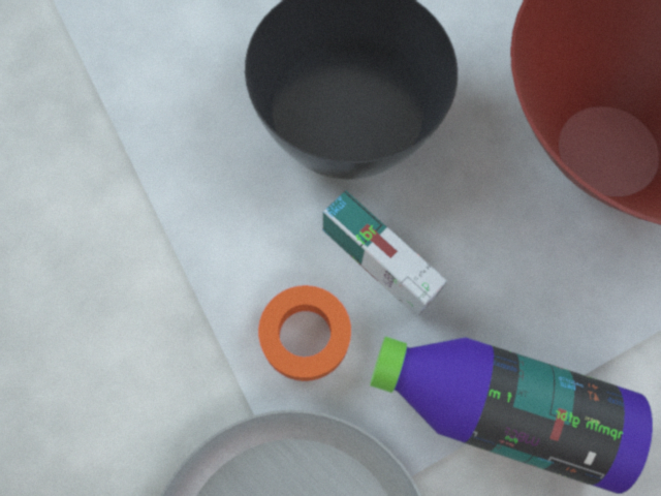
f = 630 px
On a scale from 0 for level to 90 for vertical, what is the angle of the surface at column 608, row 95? 56 deg.
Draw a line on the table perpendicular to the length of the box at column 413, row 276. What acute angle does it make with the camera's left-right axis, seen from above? 49 deg.
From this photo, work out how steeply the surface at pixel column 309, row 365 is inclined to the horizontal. 0 deg.
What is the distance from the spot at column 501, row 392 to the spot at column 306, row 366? 11.2 cm.
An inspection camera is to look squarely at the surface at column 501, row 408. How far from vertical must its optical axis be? 17 deg.
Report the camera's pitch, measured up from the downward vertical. 19 deg.
